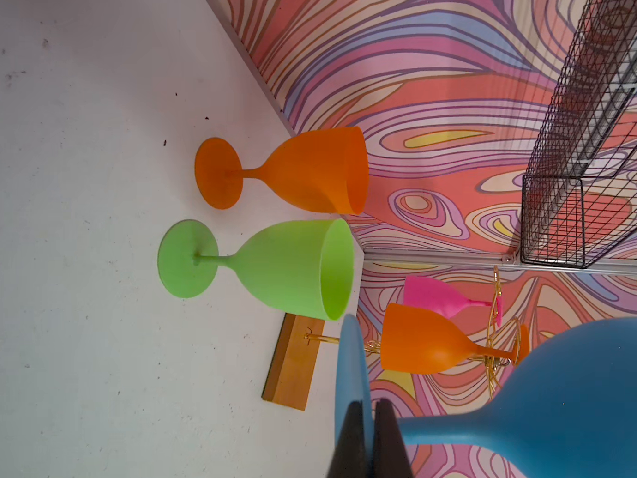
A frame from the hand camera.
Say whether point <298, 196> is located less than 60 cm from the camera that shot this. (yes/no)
Yes.

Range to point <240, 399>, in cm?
42.2 cm.

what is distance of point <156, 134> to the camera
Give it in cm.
30.8 cm.

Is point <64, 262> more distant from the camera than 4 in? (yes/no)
Yes.

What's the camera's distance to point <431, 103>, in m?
0.463 m.

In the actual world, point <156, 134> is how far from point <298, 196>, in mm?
137 mm.

